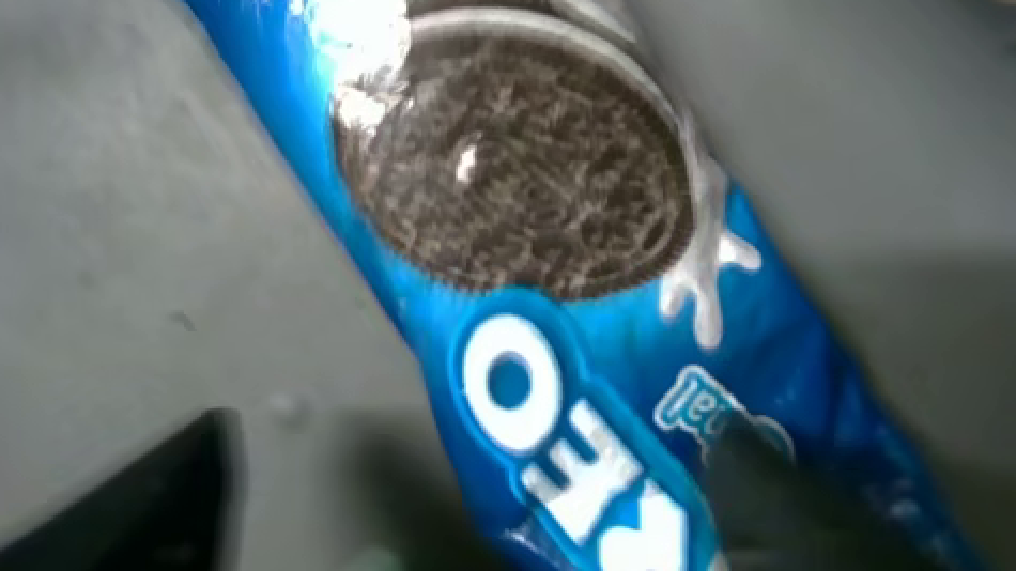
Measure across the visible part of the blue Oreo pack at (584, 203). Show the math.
Real span ≈ 4.4 cm
Endpoints: (397, 322), (695, 133)
Span in pixels = √((695 - 397)² + (322 - 133)²) = 353 px
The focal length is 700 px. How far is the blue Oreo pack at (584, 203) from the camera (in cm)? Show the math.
Depth = focal length · real span / span in pixels = 700 · 4.4 / 353 = 8.7 cm
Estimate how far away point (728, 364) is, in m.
0.086
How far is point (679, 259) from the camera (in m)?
0.084
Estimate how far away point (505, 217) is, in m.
0.083
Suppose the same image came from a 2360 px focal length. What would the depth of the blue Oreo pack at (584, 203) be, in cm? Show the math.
Depth = focal length · real span / span in pixels = 2360 · 4.4 / 353 = 29.4 cm
